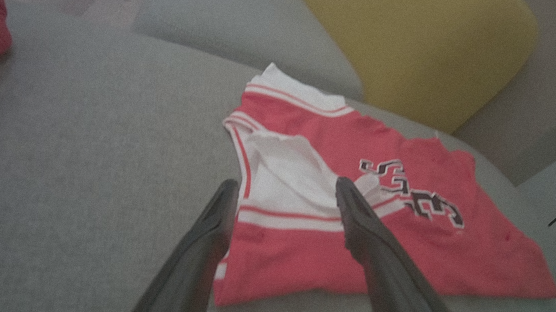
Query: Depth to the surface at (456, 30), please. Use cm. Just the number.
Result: 53.3
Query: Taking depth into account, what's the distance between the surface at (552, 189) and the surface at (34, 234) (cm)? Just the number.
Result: 114.6
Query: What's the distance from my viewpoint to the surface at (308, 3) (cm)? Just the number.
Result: 116.9
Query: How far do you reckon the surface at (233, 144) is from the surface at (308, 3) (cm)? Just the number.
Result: 118.9
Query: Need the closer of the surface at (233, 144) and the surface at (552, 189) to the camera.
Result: surface at (233, 144)
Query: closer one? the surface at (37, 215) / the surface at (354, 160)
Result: surface at (37, 215)
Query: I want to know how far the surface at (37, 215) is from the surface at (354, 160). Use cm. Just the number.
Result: 26.8
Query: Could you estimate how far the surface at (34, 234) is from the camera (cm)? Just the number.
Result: 12.7
